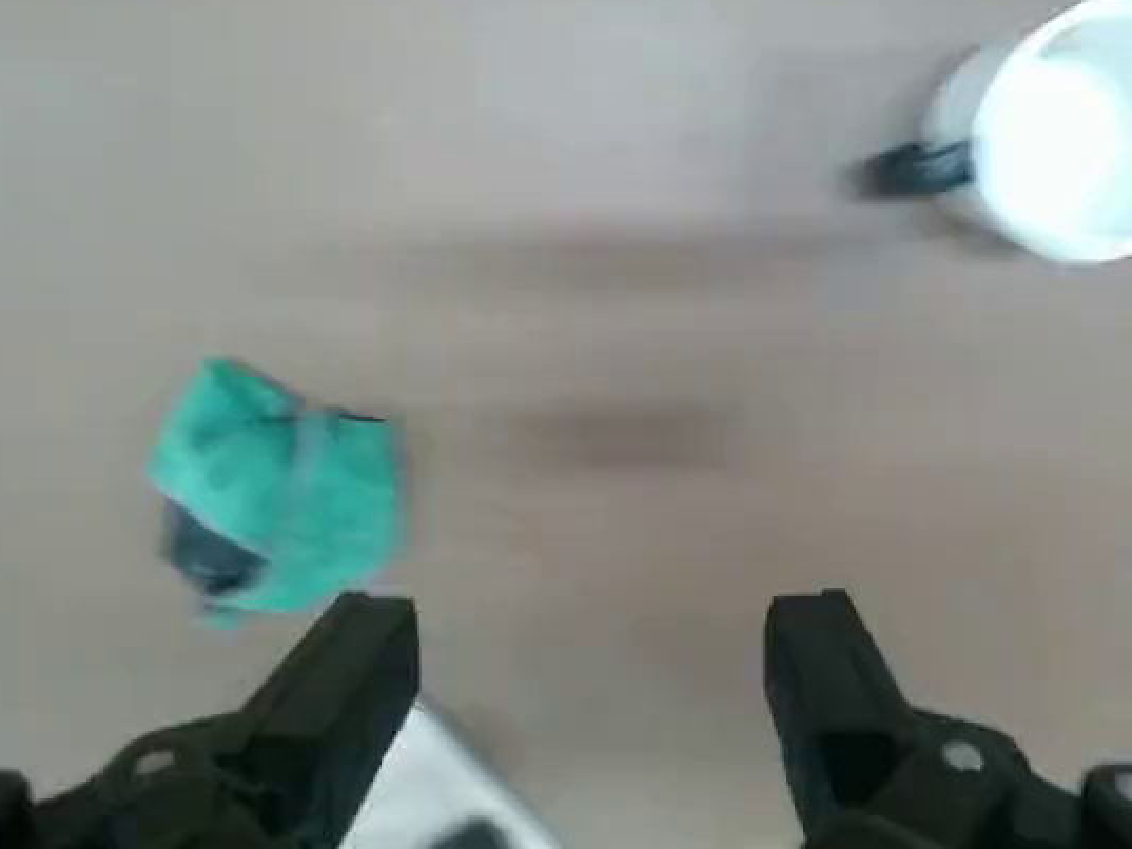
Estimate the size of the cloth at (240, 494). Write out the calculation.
Real size ≈ 13.0 cm
Edges: (150, 459), (390, 554)
Size in the image = √((390 − 150)² + (554 − 459)²) = 258 px
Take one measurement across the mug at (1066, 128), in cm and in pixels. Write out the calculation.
Real size ≈ 9.3 cm
Edges: (1022, 36), (1127, 255)
Size in the image = √((1127 − 1022)² + (255 − 36)²) = 243 px
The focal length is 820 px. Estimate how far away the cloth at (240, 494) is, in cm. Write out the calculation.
Distance = focal length × real size / size in the image = 820 × 13.0 / 258 = 41.3 cm
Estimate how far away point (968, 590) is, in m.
0.436
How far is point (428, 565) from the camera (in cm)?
43.1
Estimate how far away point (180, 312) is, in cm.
39.7
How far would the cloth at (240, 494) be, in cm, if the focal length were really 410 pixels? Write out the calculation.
Distance = focal length × real size / size in the image = 410 × 13.0 / 258 = 20.7 cm
